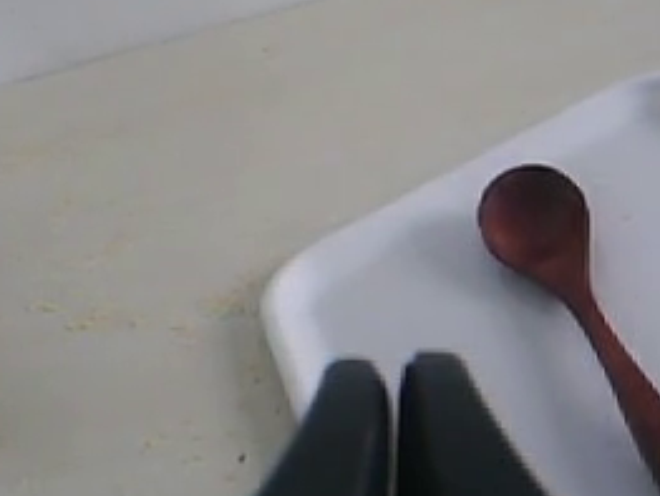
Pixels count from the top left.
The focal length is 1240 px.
farther object (the spot at column 192, row 406 | the spoon seen at column 610, row 371): the spot at column 192, row 406
camera range to the spot at column 542, row 351: 419 mm
farther item, the spot at column 424, row 414 vs the spot at column 552, row 21: the spot at column 552, row 21
the spot at column 406, row 290 depth from viewpoint: 473 mm
Euclidean distance the spoon seen at column 610, row 371 to the spot at column 406, row 290: 106 mm
